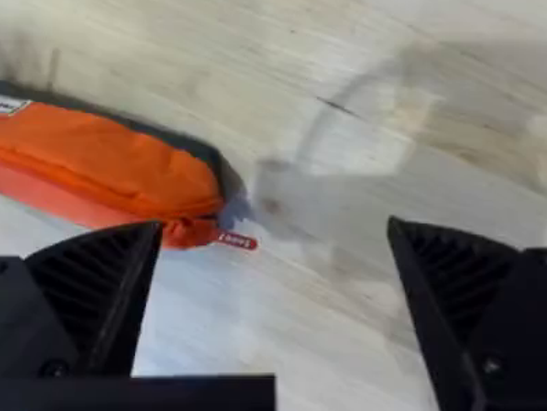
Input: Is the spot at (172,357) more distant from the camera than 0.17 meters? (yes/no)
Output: Yes
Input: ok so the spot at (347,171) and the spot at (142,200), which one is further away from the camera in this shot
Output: The spot at (347,171)
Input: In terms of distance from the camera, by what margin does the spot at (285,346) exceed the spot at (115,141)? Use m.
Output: 0.057 meters
